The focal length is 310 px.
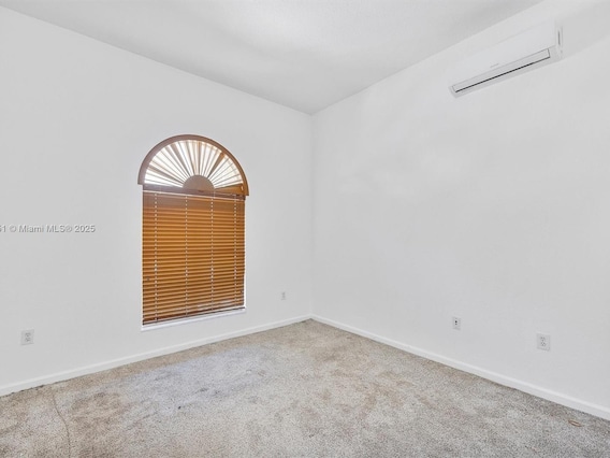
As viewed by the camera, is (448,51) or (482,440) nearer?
(482,440)

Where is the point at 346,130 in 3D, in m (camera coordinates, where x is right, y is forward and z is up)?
(0.50, 3.81, 1.20)

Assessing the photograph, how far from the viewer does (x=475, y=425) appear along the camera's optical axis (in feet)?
6.29

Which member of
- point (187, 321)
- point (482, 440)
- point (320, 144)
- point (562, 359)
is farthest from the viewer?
point (320, 144)

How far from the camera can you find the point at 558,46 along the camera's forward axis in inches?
81.4

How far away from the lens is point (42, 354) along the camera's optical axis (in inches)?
94.4

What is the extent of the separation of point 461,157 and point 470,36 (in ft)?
3.30

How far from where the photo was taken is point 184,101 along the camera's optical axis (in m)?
3.17

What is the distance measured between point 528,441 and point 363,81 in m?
3.30

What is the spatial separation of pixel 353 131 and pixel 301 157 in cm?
83

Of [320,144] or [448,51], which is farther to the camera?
[320,144]

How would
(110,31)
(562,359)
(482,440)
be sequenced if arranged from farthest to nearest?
(110,31) > (562,359) > (482,440)

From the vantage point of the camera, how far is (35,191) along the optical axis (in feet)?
7.85

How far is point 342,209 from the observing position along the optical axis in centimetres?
386

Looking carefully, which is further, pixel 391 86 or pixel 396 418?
pixel 391 86

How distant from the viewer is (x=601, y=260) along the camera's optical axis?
2010 millimetres

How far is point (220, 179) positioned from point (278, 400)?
2.31 meters

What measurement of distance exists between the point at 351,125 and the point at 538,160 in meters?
2.00

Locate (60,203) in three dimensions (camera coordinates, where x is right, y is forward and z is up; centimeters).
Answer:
(-198, 250, 20)

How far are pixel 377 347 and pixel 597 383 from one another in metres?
1.64

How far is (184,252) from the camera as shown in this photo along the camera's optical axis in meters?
3.18

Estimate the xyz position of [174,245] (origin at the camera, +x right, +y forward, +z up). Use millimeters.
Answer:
(-1317, 3118, -169)

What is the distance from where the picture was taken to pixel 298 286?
13.6 ft
